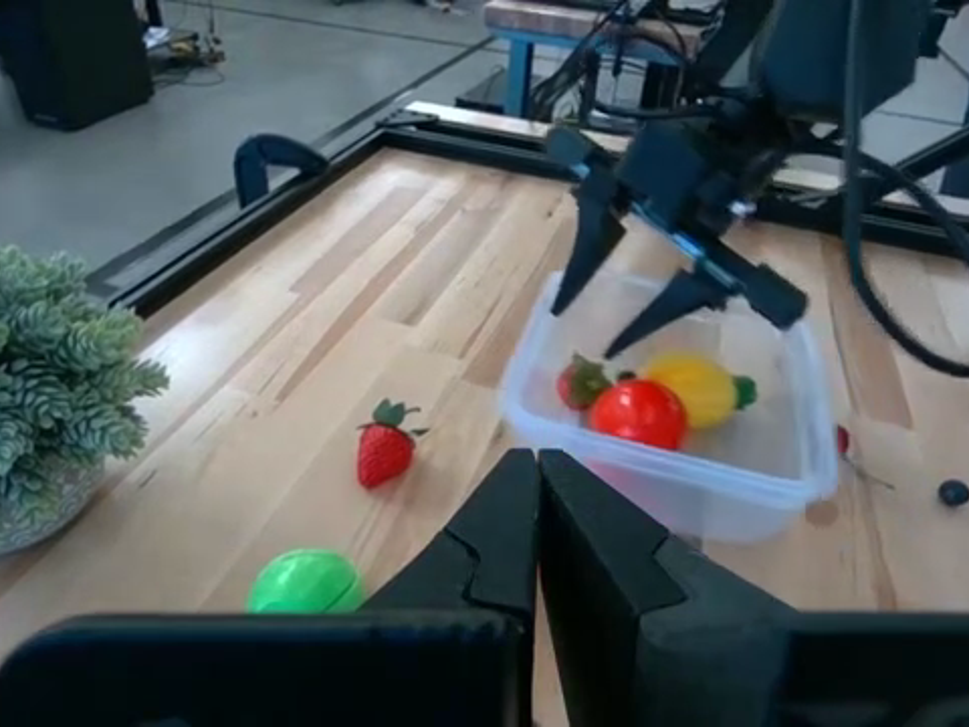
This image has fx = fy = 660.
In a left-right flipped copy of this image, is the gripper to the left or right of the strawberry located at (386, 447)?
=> left
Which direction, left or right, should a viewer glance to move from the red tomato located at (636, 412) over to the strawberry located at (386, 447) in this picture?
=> left
